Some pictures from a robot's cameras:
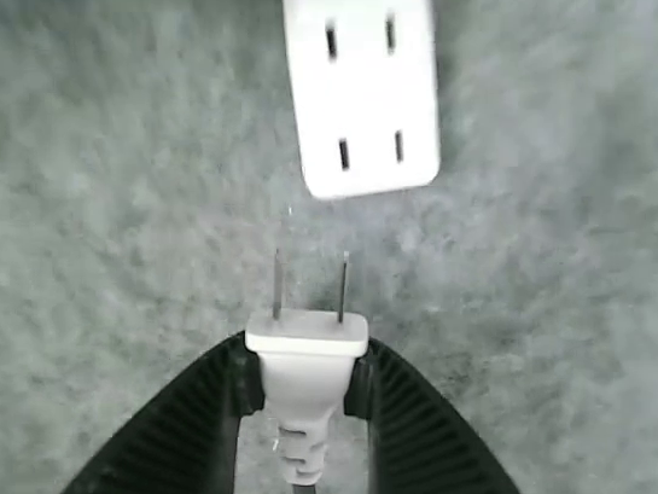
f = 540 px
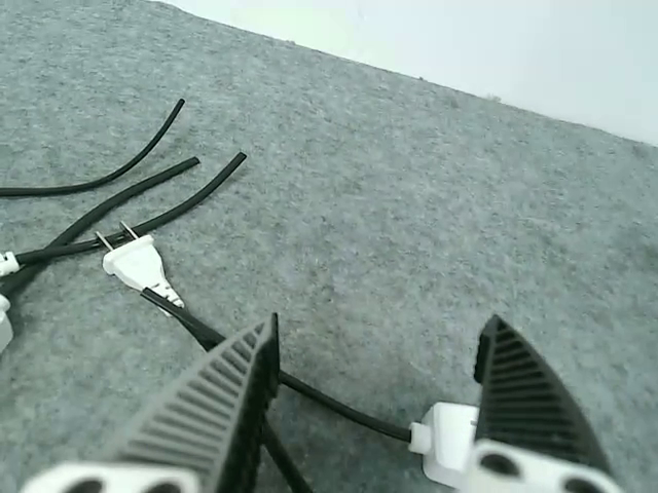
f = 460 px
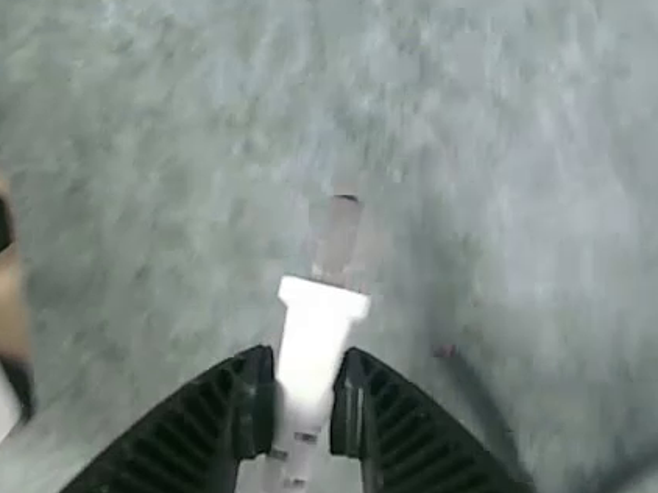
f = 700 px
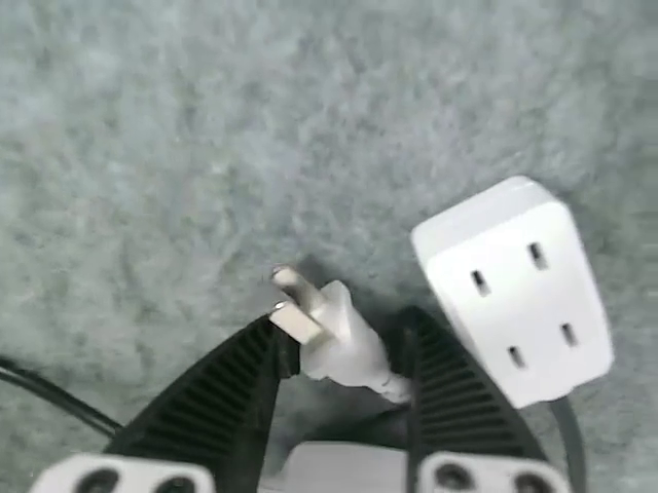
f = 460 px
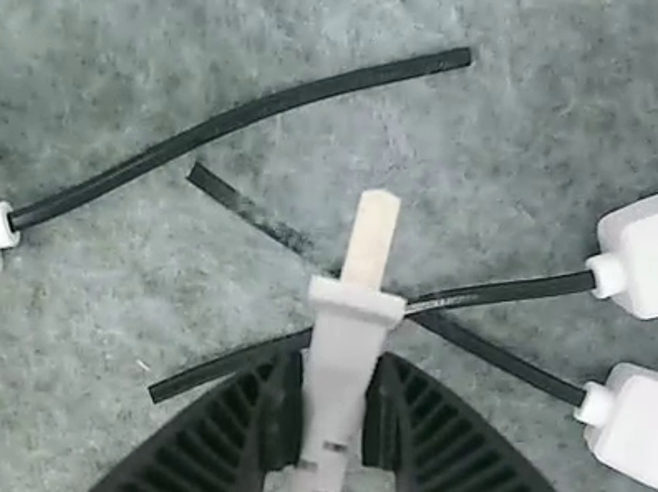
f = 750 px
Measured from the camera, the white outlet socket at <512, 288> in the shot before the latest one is 0.099 m away.
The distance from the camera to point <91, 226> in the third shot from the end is 0.173 m.
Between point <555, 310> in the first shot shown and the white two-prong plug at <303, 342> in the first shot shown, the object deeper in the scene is point <555, 310> in the first shot shown.
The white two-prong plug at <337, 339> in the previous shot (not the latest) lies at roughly 0.102 m from the camera.
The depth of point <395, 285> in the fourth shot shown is 0.118 m.
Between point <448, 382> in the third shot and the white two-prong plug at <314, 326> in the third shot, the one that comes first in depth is the white two-prong plug at <314, 326> in the third shot.
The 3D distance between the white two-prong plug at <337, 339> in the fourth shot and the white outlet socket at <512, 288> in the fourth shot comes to 0.039 m.
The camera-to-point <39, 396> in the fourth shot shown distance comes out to 0.128 m.
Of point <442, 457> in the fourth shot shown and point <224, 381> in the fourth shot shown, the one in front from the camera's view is point <442, 457> in the fourth shot shown.
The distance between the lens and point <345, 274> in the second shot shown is 0.219 m.
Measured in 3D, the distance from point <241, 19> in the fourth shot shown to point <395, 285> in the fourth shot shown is 0.069 m.
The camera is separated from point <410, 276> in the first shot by 0.157 m.
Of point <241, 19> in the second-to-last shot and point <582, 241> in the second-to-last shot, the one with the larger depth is point <582, 241> in the second-to-last shot.
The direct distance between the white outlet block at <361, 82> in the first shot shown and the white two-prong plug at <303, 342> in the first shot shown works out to 0.058 m.
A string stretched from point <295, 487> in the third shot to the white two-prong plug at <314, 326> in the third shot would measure 0.033 m.
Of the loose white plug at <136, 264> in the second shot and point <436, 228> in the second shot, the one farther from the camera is point <436, 228> in the second shot.
